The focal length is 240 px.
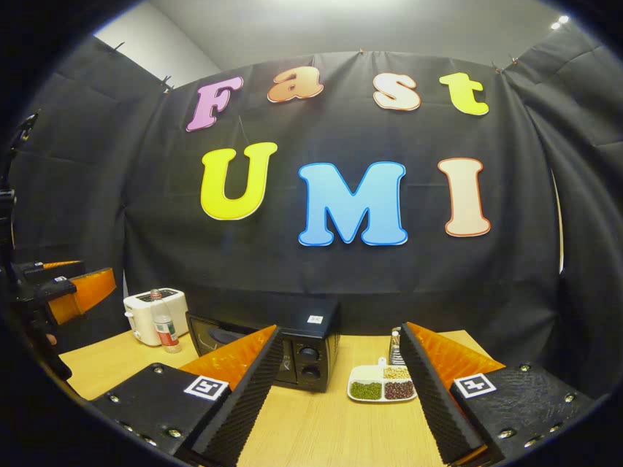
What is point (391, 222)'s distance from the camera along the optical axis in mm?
657

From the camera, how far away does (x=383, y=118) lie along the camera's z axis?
2.232 ft

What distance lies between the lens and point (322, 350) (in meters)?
0.396

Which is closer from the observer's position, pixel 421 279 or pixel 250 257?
pixel 421 279

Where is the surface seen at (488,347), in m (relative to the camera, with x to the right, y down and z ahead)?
(0.591, 0.460, 0.543)

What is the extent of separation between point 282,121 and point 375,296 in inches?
30.30

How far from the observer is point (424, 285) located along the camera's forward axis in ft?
2.074

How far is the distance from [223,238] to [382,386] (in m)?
0.723

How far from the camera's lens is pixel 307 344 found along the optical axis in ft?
1.313

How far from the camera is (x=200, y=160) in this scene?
2.863 ft

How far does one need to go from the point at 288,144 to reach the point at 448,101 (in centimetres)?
62.1

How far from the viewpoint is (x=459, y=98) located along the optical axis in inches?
24.09

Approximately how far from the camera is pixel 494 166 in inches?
22.31

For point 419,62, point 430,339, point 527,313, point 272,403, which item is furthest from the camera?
point 419,62

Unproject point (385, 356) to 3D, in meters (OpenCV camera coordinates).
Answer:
(0.191, 0.387, 0.540)

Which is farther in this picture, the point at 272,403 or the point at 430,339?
the point at 272,403

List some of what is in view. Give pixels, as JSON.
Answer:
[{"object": "wooden table", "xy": [323, 430]}]

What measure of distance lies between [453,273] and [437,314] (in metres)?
0.160
